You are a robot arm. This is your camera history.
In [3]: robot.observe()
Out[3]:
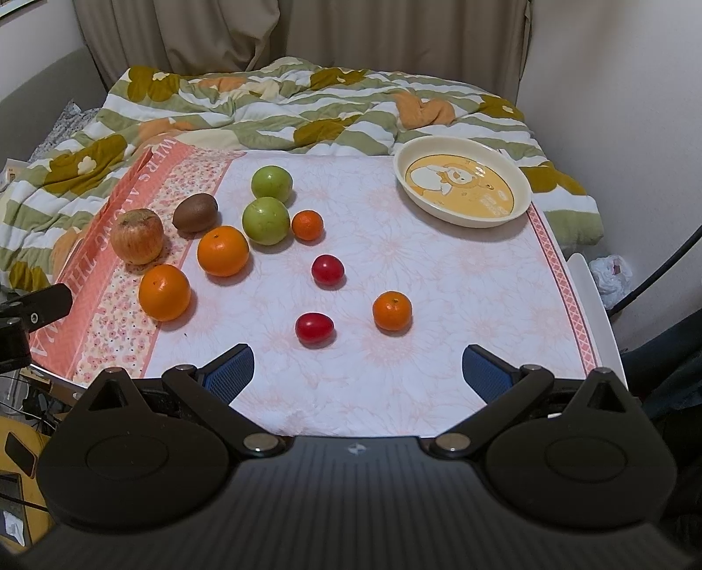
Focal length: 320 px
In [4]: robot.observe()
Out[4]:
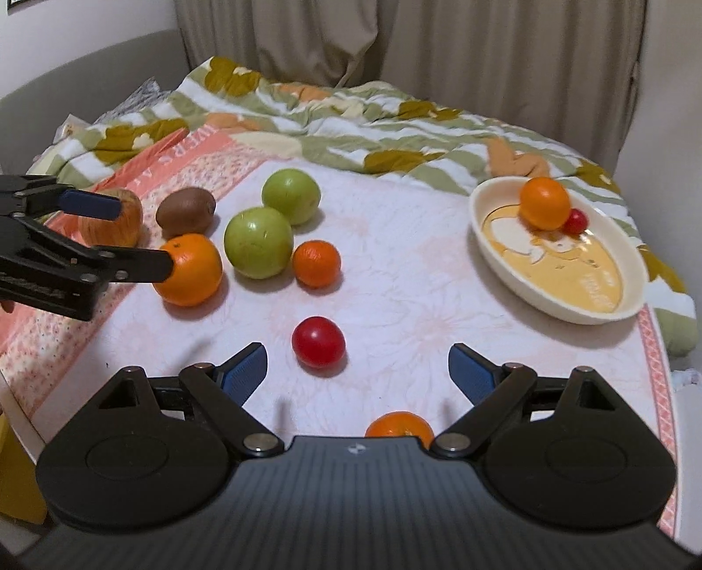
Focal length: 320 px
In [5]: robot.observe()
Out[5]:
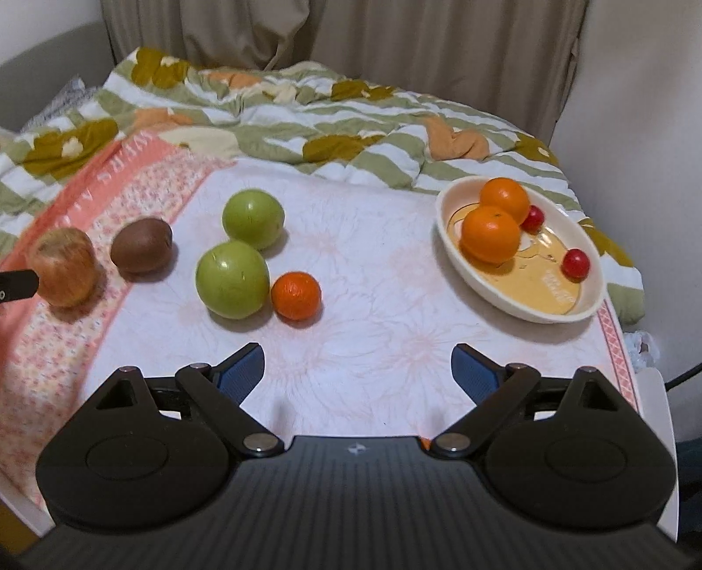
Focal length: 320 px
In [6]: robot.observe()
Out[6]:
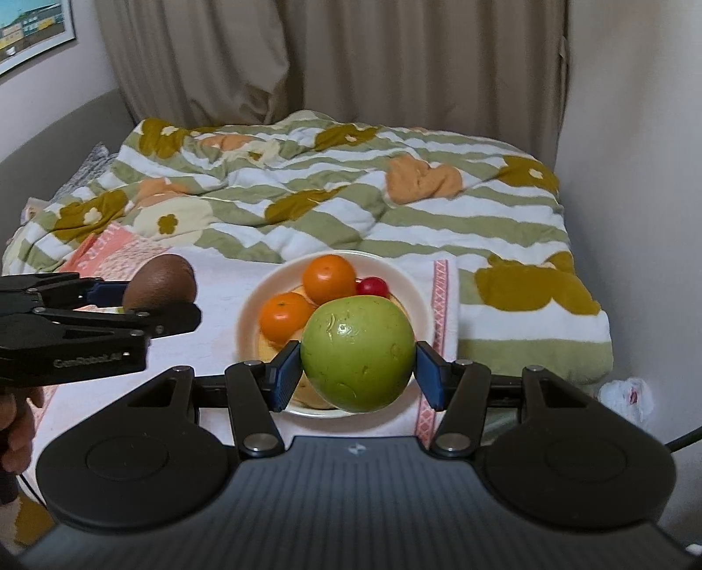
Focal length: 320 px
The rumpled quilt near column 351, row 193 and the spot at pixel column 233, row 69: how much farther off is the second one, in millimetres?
391

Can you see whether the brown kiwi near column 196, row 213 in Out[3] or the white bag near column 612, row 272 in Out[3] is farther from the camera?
white bag

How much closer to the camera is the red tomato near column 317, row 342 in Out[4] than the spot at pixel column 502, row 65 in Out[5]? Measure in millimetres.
926

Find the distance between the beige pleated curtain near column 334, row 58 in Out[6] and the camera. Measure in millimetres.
1160

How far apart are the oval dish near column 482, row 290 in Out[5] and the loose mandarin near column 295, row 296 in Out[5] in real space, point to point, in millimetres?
147

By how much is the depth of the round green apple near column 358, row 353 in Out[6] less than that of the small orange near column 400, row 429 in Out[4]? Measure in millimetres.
30

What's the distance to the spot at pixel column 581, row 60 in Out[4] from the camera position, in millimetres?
895

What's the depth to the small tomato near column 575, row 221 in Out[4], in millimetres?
295

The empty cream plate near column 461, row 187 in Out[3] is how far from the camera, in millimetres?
449

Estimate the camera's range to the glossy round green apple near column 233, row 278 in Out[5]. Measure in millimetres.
209

